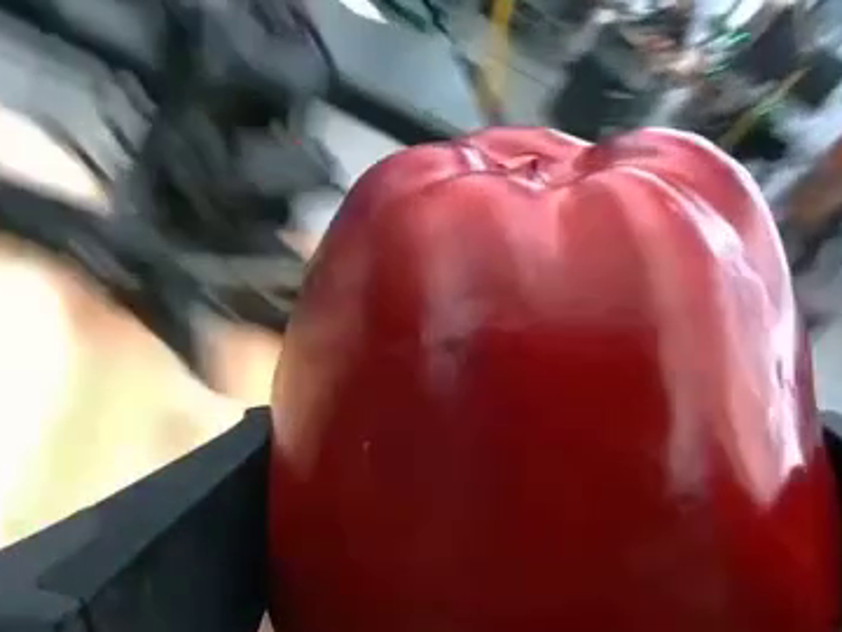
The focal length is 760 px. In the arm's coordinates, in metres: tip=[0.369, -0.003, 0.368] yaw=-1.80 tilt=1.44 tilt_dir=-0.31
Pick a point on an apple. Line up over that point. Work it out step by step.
Apple: at (546, 434)
Spot straight below the gripper: (557, 440)
Error right in the picture ≈ -0.015 m
Error up in the picture ≈ -0.027 m
Picture right, in the arm's axes = (cos(yaw), sin(yaw)) = (cos(-1.80), sin(-1.80)) = (-0.227, -0.974)
Picture up, in the arm's axes = (-sin(yaw), cos(yaw)) = (0.974, -0.227)
Move = error right × picture right + error up × picture up = -0.015 × (-0.227, -0.974) + (-0.027) × (0.974, -0.227) = (-0.023, 0.021) m
Target = tip + move = (0.369, -0.003) + (-0.023, 0.021) = (0.346, 0.018) m
Distance to move = √((-0.023)² + 0.021²) = 0.031 m
Lined up already (within 0.02 m)? 0.031 ≥ 0.02, so no
